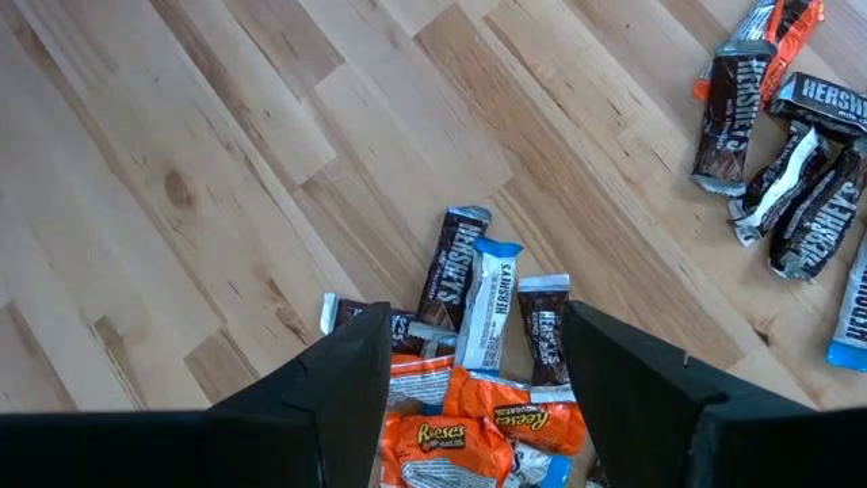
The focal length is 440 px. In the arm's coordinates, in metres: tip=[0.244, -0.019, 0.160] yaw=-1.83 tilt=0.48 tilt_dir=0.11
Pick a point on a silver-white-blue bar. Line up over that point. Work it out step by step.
Silver-white-blue bar: at (487, 305)
Spot straight below the gripper: (508, 299)
Offset right in the image ~ -0.013 m
Offset up in the image ~ -0.003 m
Image right, in the arm's axes = (cos(yaw), sin(yaw)) = (cos(-1.83), sin(-1.83)) = (-0.256, -0.967)
Image up, in the arm's axes = (-sin(yaw), cos(yaw)) = (0.967, -0.256)
Move = offset right * image right + offset up * image up = -0.013 * (-0.256, -0.967) + (-0.003) * (0.967, -0.256) = (0.000, 0.013) m
Target = tip + move = (0.244, -0.019) + (0.000, 0.013) = (0.244, -0.006) m
Distance to move = sqrt(0.000**2 + 0.013**2) = 0.013 m
Lined up to begin with (within 0.02 m)? 0.013 < 0.02, so yes
